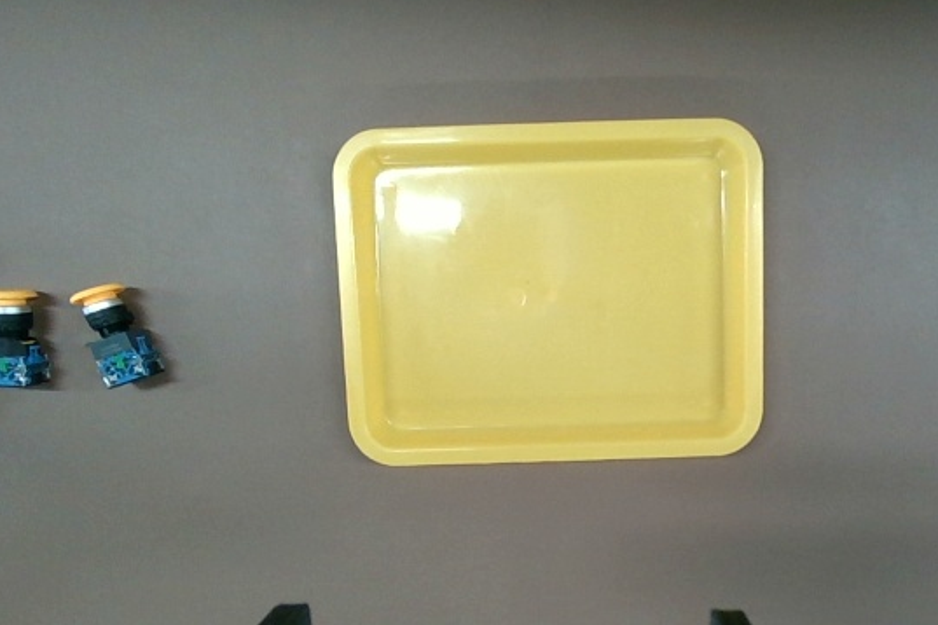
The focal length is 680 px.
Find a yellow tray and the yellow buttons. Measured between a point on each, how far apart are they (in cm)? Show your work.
Yellow tray: at (358, 304), depth ≈ 53.6 cm
Yellow buttons: at (112, 341), depth ≈ 53.7 cm
Difference across the image ≈ 20.1 cm
Depth difference = 53.7 - 53.6 = 0.1 cm
Straight-line distance = √(difference across the image² + depth difference²) = √(20.1² + 0.1²) = 20.1 cm
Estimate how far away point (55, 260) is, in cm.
55.8
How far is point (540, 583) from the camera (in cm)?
58.5
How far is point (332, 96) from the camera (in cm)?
54.4
